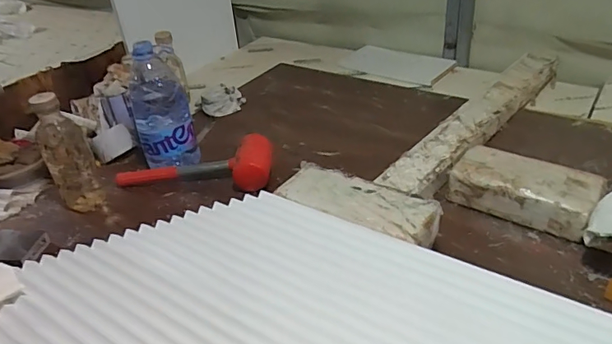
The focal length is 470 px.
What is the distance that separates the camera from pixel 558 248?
2.192 ft

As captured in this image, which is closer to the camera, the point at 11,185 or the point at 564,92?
the point at 11,185

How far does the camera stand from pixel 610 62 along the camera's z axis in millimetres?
1180

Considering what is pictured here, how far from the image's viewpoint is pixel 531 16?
47.80 inches

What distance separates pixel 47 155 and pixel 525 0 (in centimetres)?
114.9

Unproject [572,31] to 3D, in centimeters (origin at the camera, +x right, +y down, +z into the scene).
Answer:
(68.9, -36.2, 121.3)

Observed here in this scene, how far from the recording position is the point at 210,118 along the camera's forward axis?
1.11 metres

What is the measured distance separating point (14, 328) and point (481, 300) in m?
0.49

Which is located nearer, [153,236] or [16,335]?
[16,335]

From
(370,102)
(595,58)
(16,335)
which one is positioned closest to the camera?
(16,335)

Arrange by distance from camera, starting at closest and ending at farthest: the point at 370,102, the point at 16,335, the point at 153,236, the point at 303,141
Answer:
the point at 16,335
the point at 153,236
the point at 303,141
the point at 370,102

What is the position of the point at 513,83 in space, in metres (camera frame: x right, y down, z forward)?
(0.459, -0.195, 1.037)

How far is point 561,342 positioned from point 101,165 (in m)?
0.87

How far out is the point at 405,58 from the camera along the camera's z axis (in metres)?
1.25

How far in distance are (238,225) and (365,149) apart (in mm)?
367

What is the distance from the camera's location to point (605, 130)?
3.073 feet

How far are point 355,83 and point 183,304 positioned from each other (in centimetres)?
83.2

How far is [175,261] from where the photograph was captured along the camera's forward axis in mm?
569

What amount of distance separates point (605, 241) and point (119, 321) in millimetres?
574

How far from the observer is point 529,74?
1069mm

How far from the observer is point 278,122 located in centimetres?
105.6

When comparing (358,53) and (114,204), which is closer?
(114,204)

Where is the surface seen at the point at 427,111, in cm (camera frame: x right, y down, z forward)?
(26.3, -13.1, 101.8)
